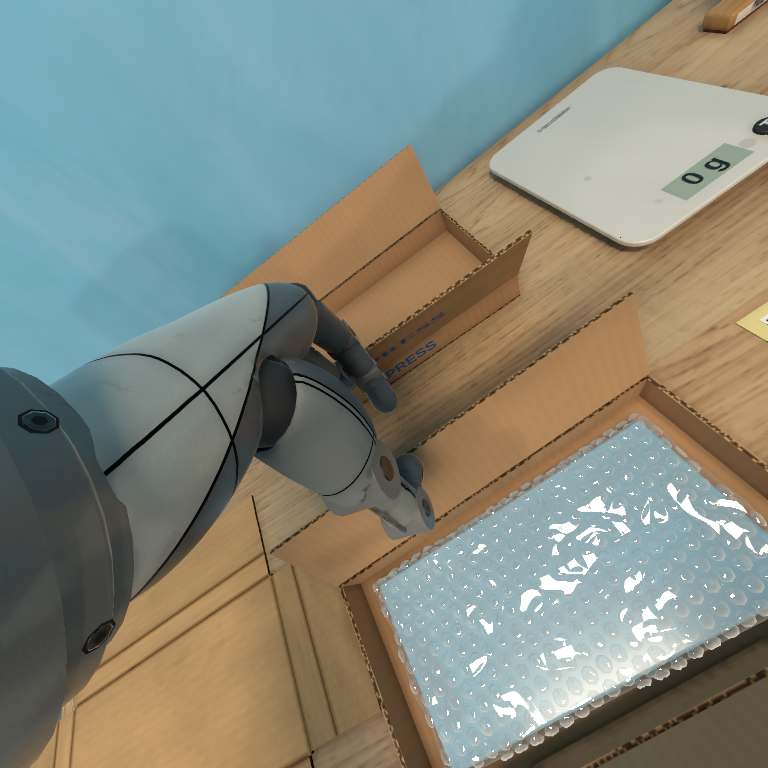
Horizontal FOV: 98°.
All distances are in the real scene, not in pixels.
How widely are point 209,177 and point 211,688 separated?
479 millimetres

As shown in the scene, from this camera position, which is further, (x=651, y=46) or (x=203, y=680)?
(x=651, y=46)

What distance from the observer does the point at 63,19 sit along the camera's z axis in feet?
0.77

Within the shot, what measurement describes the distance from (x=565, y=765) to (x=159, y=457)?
263 mm

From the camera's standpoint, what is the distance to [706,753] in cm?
14.3

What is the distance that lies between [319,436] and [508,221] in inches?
14.84

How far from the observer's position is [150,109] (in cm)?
28.2

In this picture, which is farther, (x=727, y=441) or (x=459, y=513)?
(x=459, y=513)

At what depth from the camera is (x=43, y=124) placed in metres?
0.26

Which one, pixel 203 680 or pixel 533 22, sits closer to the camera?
pixel 203 680

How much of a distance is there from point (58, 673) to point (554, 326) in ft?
1.10

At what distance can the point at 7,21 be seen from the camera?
0.22 metres

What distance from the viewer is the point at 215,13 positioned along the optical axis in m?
0.26

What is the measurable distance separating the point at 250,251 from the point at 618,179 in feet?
1.28

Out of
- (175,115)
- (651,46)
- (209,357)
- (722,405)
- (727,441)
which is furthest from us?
(651,46)

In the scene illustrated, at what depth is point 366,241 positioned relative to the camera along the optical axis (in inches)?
14.97

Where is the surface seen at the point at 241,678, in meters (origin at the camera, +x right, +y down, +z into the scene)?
(-0.124, 0.256, 0.289)

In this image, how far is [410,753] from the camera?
0.21 m

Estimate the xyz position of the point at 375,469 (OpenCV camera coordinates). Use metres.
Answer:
(-0.003, 0.029, 0.111)

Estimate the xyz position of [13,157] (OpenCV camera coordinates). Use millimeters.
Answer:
(-298, -182, 268)

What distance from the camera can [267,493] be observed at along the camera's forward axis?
1.187ft

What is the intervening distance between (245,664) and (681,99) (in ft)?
2.16

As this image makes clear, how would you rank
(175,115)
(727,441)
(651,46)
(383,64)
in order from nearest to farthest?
1. (727,441)
2. (175,115)
3. (383,64)
4. (651,46)
